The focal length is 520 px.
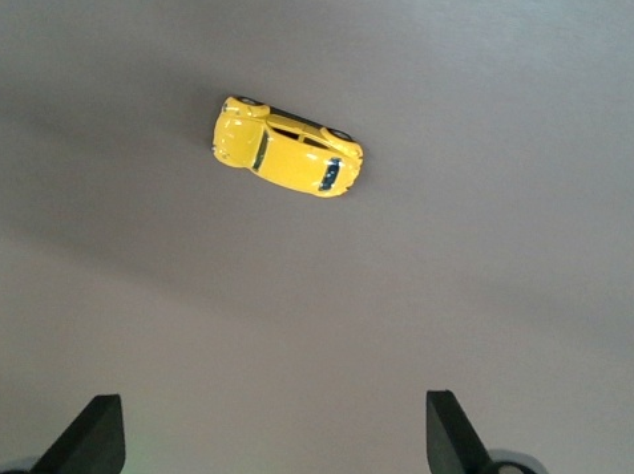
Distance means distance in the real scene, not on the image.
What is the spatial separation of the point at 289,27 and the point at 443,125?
0.408 feet

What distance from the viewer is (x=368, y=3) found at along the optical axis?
32.2 centimetres

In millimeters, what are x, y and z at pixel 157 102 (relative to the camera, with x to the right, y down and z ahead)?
(-115, -97, 364)

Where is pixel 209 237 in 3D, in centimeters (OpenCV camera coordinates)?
(-8.6, 0.0, 41.1)

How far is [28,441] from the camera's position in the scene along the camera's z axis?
0.538 meters

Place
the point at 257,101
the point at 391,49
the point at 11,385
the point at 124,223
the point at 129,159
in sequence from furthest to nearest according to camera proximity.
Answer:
the point at 11,385 → the point at 124,223 → the point at 129,159 → the point at 257,101 → the point at 391,49

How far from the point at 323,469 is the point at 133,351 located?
0.220 m

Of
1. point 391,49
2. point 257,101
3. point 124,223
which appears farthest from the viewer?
point 124,223

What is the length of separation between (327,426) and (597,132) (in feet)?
1.120

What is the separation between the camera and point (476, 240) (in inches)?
15.46

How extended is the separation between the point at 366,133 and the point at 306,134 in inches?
1.89

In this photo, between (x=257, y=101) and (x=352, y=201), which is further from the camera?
(x=352, y=201)

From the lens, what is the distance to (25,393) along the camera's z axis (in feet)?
1.661

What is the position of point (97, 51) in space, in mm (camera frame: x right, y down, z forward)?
(-153, -130, 350)

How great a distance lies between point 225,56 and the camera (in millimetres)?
346

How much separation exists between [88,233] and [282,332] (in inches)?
7.14

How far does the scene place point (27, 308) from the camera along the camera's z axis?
0.458 metres

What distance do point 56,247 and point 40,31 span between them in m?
0.174

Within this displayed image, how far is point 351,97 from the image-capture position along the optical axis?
352 mm

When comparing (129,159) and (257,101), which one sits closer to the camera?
(257,101)

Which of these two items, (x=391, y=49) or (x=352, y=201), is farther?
(x=352, y=201)

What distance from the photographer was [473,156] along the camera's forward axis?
1.190 feet

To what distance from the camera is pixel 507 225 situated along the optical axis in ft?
1.262
